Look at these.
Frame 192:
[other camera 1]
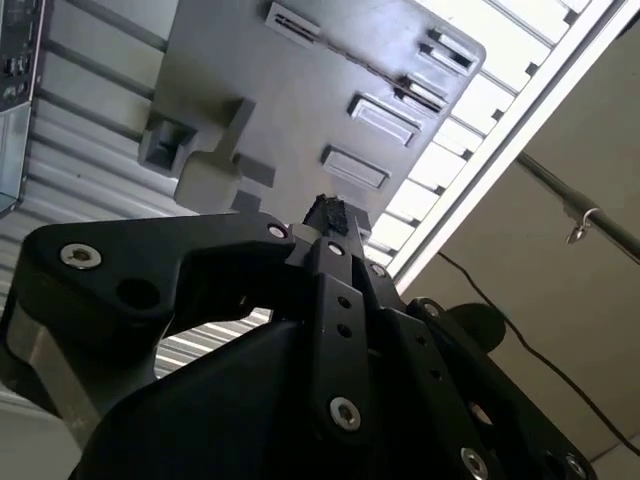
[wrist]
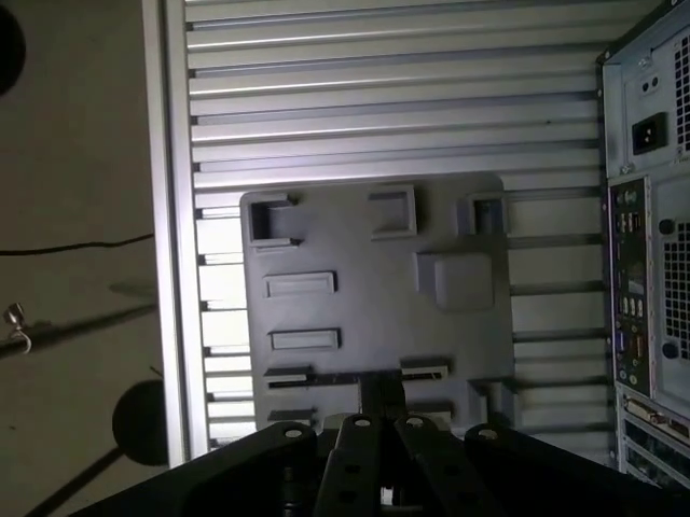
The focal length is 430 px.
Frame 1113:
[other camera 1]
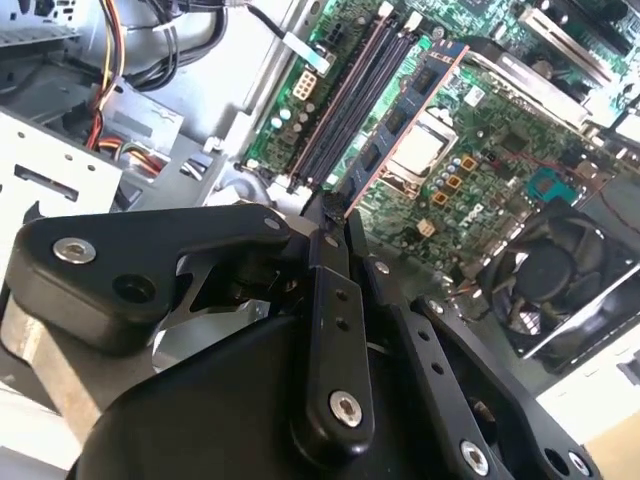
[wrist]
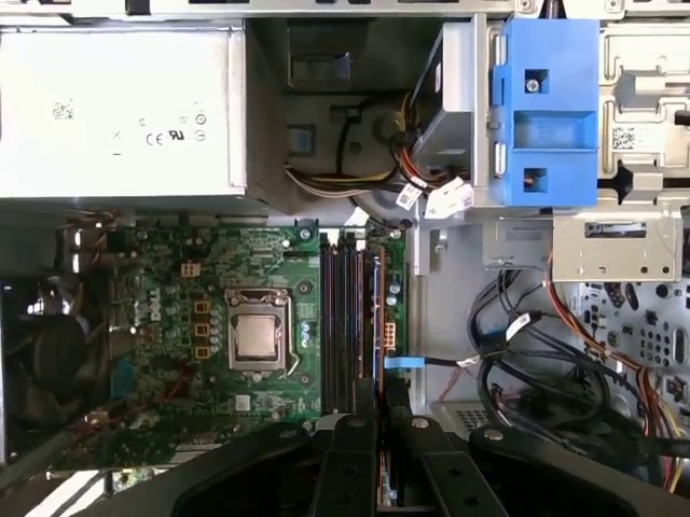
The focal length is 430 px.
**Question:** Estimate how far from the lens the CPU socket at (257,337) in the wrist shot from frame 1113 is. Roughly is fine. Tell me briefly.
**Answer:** Roughly 13 inches.

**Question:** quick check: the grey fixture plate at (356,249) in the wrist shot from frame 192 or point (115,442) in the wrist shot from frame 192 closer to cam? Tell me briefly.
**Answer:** Looks like the grey fixture plate at (356,249) in the wrist shot from frame 192.

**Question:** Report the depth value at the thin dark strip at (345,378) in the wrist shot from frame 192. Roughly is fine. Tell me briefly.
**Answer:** Roughly 14 inches from the viewpoint.

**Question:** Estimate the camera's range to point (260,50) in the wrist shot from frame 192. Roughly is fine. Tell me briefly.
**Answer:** That's 14 inches.

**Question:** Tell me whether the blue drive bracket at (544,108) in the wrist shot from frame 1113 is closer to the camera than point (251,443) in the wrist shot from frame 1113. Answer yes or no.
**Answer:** no

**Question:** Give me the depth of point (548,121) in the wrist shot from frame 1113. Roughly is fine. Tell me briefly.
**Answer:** That's 8 inches.

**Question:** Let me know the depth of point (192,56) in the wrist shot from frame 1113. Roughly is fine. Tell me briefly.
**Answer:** It's roughly 8 inches from the lens.

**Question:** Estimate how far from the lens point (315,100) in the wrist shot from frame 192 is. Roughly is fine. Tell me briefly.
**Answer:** It's 14 inches away.

